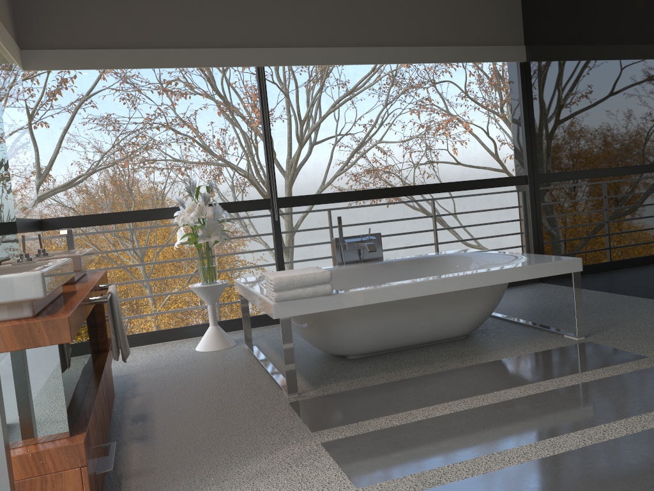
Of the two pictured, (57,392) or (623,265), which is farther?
(623,265)

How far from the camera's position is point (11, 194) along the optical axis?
331 cm

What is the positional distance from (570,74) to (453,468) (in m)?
4.11

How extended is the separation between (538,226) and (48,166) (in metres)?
13.9

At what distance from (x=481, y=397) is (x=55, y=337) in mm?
1884

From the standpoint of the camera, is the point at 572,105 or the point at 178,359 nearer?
the point at 178,359

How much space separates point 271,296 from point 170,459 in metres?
0.97

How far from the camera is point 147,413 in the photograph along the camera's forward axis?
2911 millimetres

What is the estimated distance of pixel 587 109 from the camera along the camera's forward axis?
4849 mm

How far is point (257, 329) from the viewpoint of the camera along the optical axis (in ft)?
15.6

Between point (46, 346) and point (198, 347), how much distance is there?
96.0 inches

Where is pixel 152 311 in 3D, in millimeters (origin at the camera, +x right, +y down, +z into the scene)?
(-10855, 4420, 35194)

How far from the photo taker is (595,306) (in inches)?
172

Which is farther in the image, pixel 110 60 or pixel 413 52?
pixel 413 52

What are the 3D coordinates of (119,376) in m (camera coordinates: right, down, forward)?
(-1.35, 0.89, 3.69)

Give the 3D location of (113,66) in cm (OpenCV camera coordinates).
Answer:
(-165, -134, 438)

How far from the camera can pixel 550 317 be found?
164 inches

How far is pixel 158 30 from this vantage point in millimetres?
4481

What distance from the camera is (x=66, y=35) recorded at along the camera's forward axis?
14.0ft

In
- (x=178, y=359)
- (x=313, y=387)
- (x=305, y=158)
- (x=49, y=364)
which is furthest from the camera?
(x=305, y=158)

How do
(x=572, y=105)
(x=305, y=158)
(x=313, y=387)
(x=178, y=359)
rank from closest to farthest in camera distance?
(x=313, y=387)
(x=178, y=359)
(x=572, y=105)
(x=305, y=158)

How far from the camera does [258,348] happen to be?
13.4 feet

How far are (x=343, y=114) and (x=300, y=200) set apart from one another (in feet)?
7.29
